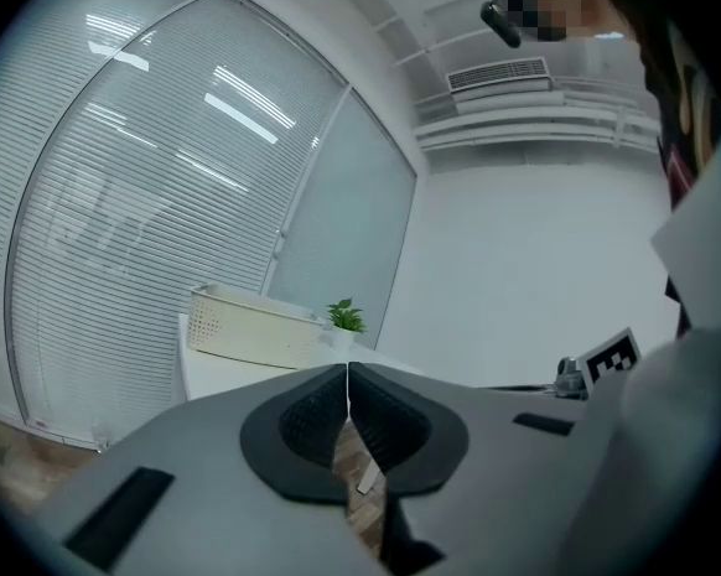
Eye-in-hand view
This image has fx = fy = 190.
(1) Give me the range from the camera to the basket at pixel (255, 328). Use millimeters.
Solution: I'd estimate 402 millimeters.
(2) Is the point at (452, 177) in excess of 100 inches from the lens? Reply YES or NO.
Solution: NO
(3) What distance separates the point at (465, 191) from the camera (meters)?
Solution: Roughly 1.613 meters.
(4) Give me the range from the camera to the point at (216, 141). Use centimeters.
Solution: Somewhere near 48.3 centimeters.
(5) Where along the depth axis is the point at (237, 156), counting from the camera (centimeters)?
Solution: Its depth is about 56.4 centimeters.
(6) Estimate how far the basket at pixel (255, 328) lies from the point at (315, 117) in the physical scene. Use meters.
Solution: About 1.105 meters, straight-line.
